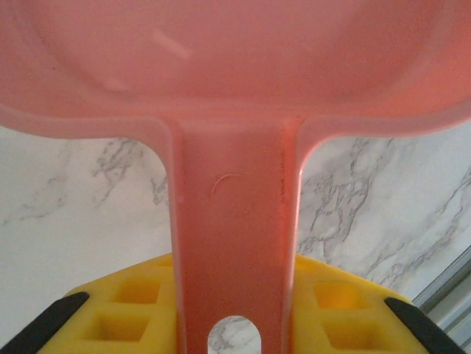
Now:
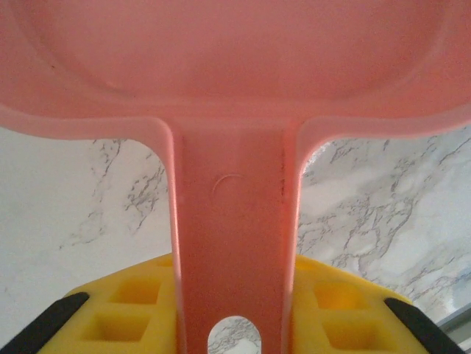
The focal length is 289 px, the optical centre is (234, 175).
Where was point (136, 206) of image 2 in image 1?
[105, 172]
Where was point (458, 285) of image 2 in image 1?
[409, 273]
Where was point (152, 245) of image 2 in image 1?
[117, 222]
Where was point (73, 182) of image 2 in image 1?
[38, 139]
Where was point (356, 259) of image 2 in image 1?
[321, 243]
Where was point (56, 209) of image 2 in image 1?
[10, 172]
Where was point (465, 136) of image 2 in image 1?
hidden
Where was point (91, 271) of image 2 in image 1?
[39, 256]
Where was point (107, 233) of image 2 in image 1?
[66, 205]
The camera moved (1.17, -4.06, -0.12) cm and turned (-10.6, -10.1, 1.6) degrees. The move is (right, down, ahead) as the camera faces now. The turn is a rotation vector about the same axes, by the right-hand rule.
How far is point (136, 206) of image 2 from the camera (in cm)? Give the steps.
Same point in image 1: (105, 172)
Lens distortion: small
Without the rotation = (105, 172) rotated by (10.6, 10.1, -1.6) degrees = (160, 122)
Shift in y = 122 − 206 = -84 px
Pixels from centre = 122 − 175 = -53 px
Depth = (focal length × move down − pixels from centre × move ahead) / shift = (289 × (-4.06) − (-53) × (-0.12)) / (-84) = (-1173.34 − 6.36) / (-84) = -1179.7 / (-84) = 14.0 cm
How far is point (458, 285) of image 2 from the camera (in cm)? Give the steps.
Same point in image 1: (409, 273)
Lens distortion: small
Without the rotation = (409, 273) rotated by (10.6, 10.1, -1.6) degrees = (479, 219)
Shift in y = 219 − 285 = -66 px
Pixels from centre = 219 − 175 = 44 px
Depth = (focal length × move down − pixels from centre × move ahead) / shift = (289 × (-4.06) − 44 × (-0.12)) / (-66) = (-1173.34 − (-5.28)) / (-66) = -1168.06 / (-66) = 17.7 cm
